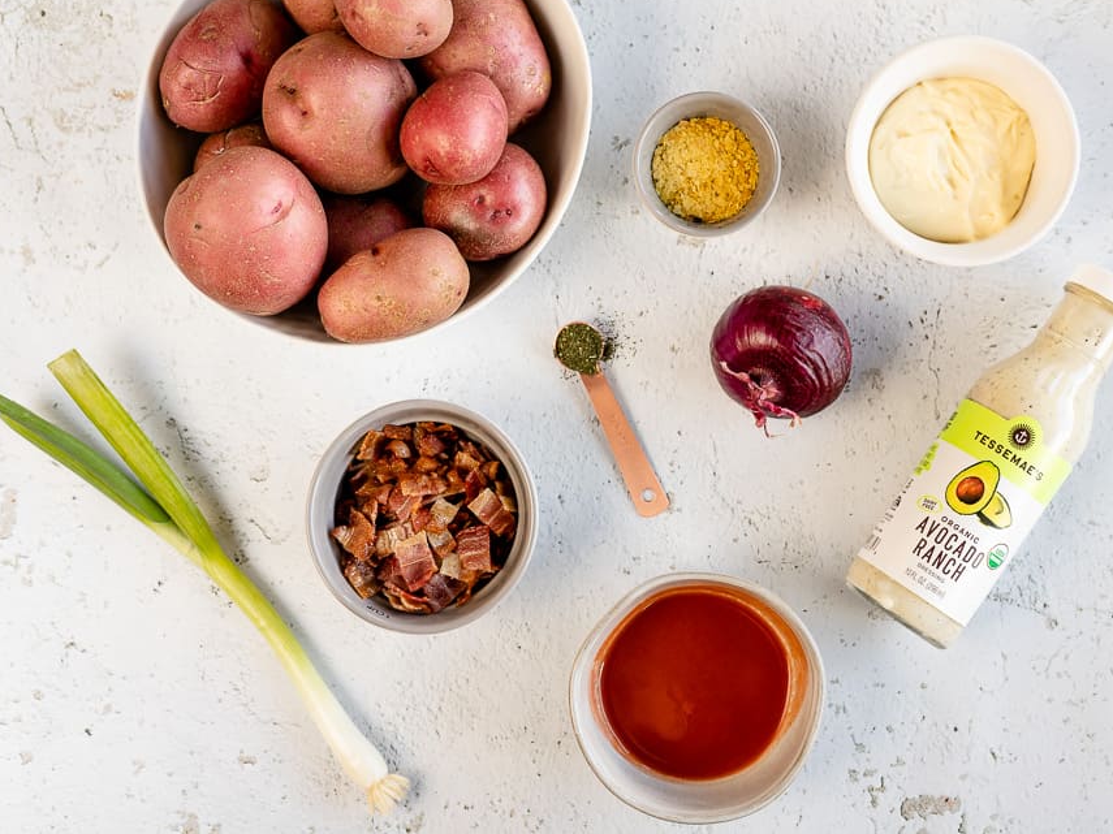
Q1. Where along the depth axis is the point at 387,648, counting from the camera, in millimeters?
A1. Roughly 648 mm

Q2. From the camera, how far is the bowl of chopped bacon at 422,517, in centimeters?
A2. Roughly 61.6 cm

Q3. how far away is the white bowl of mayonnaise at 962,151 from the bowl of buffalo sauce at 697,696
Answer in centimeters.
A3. Roughly 27.0 cm

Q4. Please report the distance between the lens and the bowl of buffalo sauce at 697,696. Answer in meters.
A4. Roughly 0.606 m

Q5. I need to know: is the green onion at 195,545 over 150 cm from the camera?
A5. No

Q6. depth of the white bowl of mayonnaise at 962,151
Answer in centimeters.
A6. Roughly 59.3 cm

